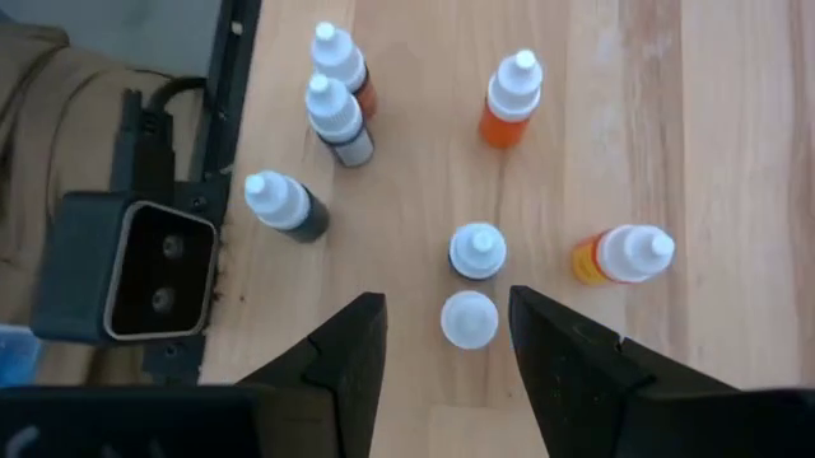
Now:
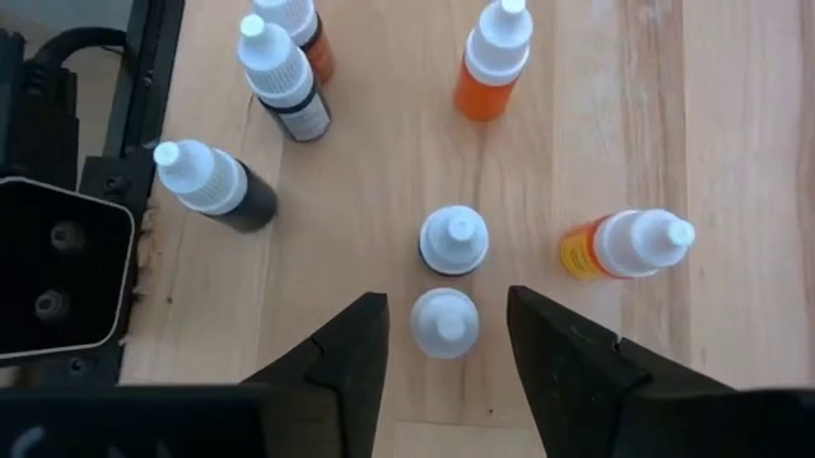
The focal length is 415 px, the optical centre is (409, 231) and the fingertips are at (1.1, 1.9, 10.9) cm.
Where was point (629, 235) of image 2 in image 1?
[623, 247]
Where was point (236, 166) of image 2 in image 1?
[301, 189]
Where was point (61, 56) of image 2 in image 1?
[163, 103]
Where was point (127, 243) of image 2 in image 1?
[210, 252]
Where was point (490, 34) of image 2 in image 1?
[507, 83]
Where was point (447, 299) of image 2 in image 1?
[472, 300]
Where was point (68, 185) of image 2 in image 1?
[172, 206]
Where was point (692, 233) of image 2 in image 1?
[672, 246]
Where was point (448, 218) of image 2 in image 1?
[472, 232]
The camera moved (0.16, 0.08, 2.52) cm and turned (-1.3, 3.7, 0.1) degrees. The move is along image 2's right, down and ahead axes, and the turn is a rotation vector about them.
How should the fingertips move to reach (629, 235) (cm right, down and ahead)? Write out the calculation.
Match in image 1: (623, 247)
Lens distortion: small
With the camera's turn undone = (623, 247) rotated by (1.3, -3.7, -0.1) degrees = (590, 237)
Shift in x = 590 − 629 = -39 px
Pixels from centre = 590 − 409 = 181 px
Depth = (focal length × move right − pixels from centre × move ahead) / shift = (415 × 0.16 − 181 × 2.52) / (-39) = (66.4 − 456.12) / (-39) = -389.72 / (-39) = 10.0 cm
Right of the camera = (x − centre x) × depth / focal length = (629 − 409) × 10.0 / 415 = 5.3 cm
Down from the camera = (y − centre y) × depth / focal length = (235 − 231) × 10.0 / 415 = 0.1 cm
From the fingertips = (right, down, depth) − fingertips = (5.3, 0.1, 10.0) − (1.1, 1.9, 10.9) = (4.2, -1.8, -0.9) cm
Between the fingers? no
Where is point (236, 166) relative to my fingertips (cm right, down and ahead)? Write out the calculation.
Match in image 1: (301, 189)
Lens distortion: small
With the camera's turn undone = (301, 189) rotated by (1.3, -3.7, -0.1) degrees = (271, 179)
Shift in x = 271 − 236 = 35 px
Pixels from centre = 271 − 409 = -138 px
Depth = (focal length × move right − pixels from centre × move ahead) / shift = (415 × 0.16 − (-138) × 2.52) / 35 = (66.4 − (-347.76)) / 35 = 414.16 / 35 = 11.8 cm
Right of the camera = (x − centre x) × depth / focal length = (236 − 409) × 11.8 / 415 = -4.9 cm
Down from the camera = (y − centre y) × depth / focal length = (166 − 231) × 11.8 / 415 = -1.8 cm
From the fingertips = (right, down, depth) − fingertips = (-4.9, -1.8, 11.8) − (1.1, 1.9, 10.9) = (-6.0, -3.7, 0.9) cm
Between the fingers? no
